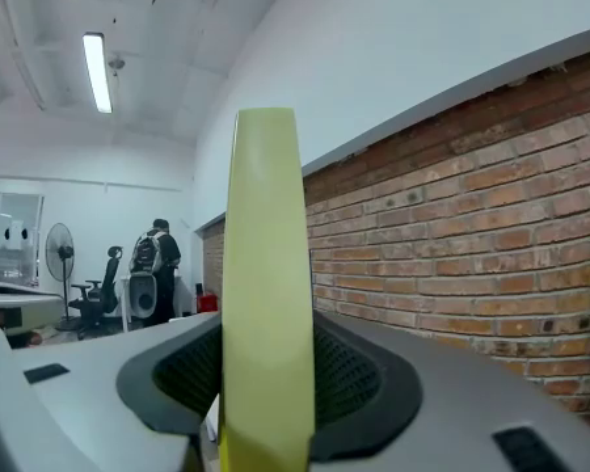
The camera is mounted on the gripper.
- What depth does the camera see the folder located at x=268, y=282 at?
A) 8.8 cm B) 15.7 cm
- A)
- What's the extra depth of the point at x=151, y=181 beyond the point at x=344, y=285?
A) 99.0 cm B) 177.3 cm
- B)
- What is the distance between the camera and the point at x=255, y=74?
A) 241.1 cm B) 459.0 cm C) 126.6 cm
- C)
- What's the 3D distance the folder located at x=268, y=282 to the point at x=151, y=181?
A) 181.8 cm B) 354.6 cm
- B)
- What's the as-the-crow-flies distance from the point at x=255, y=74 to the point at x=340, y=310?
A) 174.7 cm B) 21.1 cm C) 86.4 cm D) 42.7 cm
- A)
